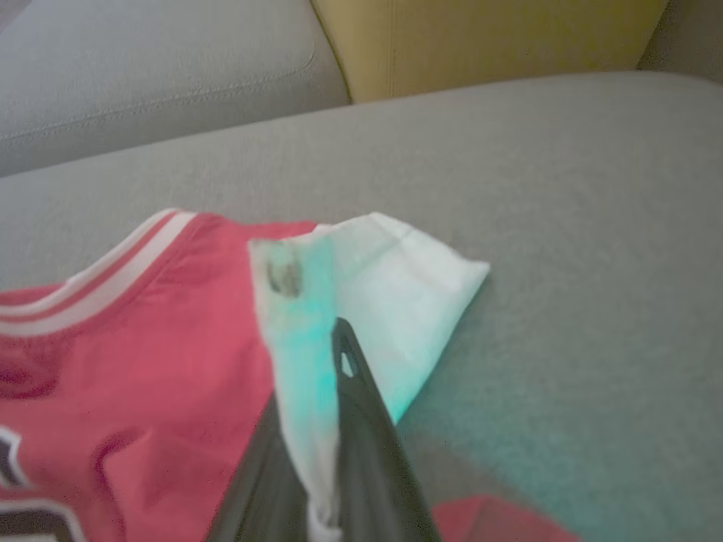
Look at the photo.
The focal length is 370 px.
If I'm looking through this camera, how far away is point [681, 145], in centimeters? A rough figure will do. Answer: 24 cm.
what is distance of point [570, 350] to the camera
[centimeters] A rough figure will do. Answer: 15 cm.
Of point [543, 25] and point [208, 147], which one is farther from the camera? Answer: Point [543, 25].
